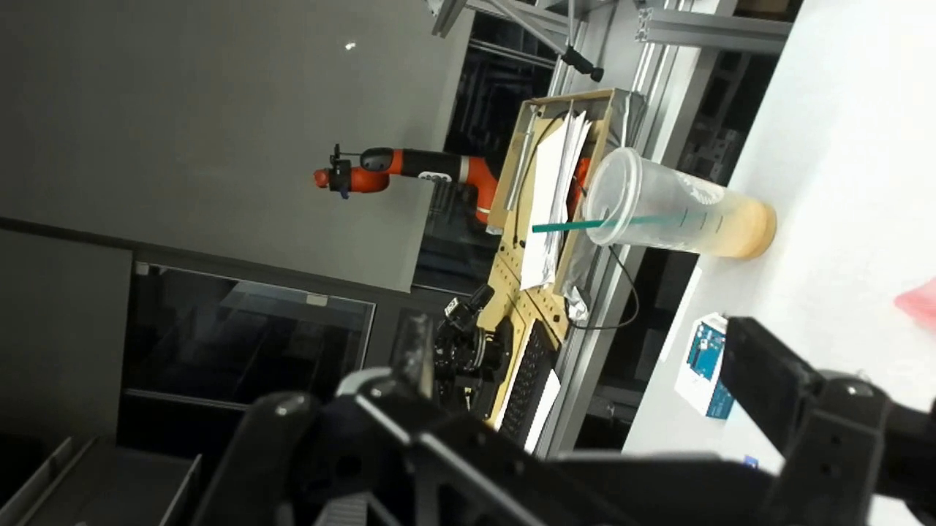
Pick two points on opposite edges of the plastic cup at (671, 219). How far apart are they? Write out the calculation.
Actual size ≈ 18.8 cm
Opposite edges: (589, 186), (759, 255)
Apparent size = sqrt((759 - 589)^2 + (255 - 186)^2) = 183 px
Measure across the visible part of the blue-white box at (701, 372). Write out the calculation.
Actual size ≈ 10.3 cm
Opposite edges: (697, 319), (706, 416)
Apparent size = sqrt((706 - 697)^2 + (416 - 319)^2) = 97 px
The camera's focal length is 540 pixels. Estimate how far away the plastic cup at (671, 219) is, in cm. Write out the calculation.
Distance from the camera = focal length * actual size / apparent size = 540 * 18.8 / 183 = 55.5 cm
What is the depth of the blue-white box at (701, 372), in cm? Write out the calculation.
Distance from the camera = focal length * actual size / apparent size = 540 * 10.3 / 97 = 57.3 cm
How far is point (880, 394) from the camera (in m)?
0.114
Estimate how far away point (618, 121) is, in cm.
81.1
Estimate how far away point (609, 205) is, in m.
0.540
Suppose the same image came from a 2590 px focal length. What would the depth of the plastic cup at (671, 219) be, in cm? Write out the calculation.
Distance from the camera = focal length * actual size / apparent size = 2590 * 18.8 / 183 = 266.1 cm
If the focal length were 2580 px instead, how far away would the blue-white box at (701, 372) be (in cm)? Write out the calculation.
Distance from the camera = focal length * actual size / apparent size = 2580 * 10.3 / 97 = 274.0 cm
